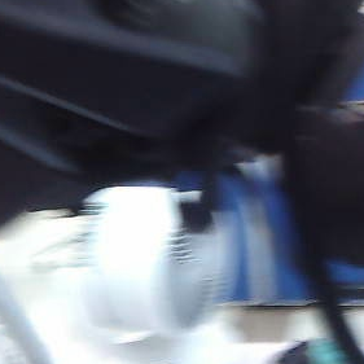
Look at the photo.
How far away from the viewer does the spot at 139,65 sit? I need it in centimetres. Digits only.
10.1
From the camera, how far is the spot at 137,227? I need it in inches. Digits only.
30.2
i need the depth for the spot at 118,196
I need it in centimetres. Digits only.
81.8
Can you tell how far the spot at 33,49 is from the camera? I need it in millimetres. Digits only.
90
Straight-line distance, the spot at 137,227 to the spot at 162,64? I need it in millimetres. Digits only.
670
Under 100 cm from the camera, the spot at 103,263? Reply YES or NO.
YES.
